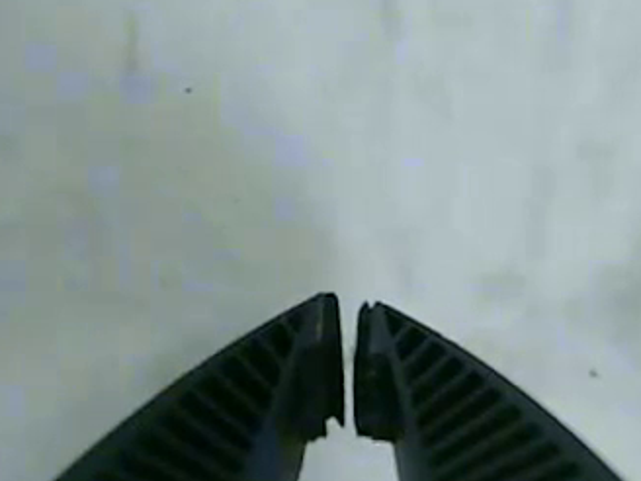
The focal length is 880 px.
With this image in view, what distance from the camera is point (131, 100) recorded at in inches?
5.11

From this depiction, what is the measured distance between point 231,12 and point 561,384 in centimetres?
7.6

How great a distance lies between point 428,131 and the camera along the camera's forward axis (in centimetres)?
13.1

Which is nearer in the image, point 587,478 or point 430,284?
point 587,478

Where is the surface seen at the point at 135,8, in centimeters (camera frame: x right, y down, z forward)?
(-2.6, -3.3, 12.7)

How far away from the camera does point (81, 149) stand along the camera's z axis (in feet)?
0.430

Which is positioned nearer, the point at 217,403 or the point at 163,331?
the point at 217,403

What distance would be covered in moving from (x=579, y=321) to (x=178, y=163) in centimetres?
6.6

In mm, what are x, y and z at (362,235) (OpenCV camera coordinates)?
(6, -1, 133)

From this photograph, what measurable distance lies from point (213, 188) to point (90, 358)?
0.032 meters

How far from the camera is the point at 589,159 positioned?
13.1 cm

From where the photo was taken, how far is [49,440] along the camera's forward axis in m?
0.139

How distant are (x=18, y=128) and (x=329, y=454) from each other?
0.222 ft

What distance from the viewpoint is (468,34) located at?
0.128 m

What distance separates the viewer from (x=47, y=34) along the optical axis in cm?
12.8

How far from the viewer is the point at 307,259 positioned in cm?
13.4

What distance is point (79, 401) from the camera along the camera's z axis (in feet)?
0.453

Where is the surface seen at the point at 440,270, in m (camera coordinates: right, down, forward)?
(0.018, 0.005, 0.134)

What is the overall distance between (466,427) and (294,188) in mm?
47

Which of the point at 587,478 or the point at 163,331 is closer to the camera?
the point at 587,478
